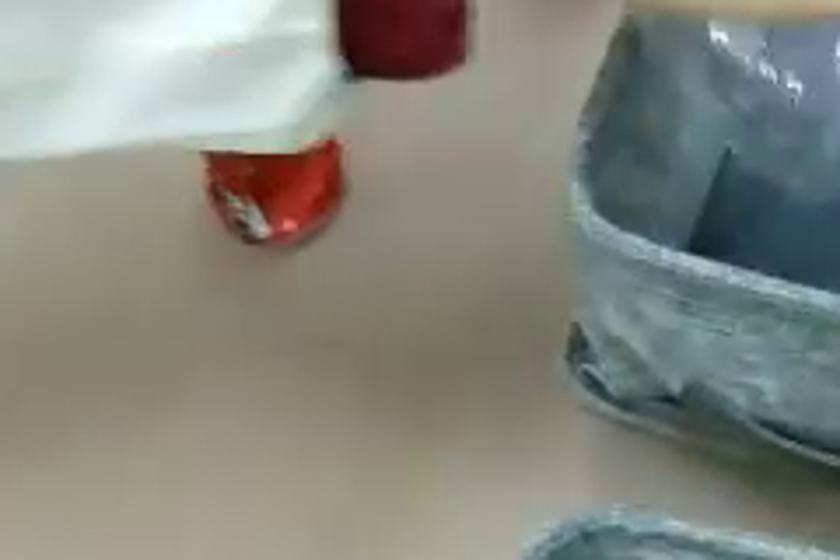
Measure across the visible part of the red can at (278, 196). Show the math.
Actual span ≈ 5.5 cm
Edge pixels: (212, 205), (344, 189)
Span in the image = √((344 − 212)² + (205 − 189)²) = 133 px
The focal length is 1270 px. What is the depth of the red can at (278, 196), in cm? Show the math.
Distance = focal length × actual span ÷ span in the image = 1270 × 5.5 ÷ 133 = 52.5 cm
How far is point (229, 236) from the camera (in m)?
0.53
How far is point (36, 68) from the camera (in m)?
0.32
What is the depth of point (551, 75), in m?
0.53
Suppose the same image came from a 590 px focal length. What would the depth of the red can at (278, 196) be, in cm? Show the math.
Distance = focal length × actual span ÷ span in the image = 590 × 5.5 ÷ 133 = 24.4 cm
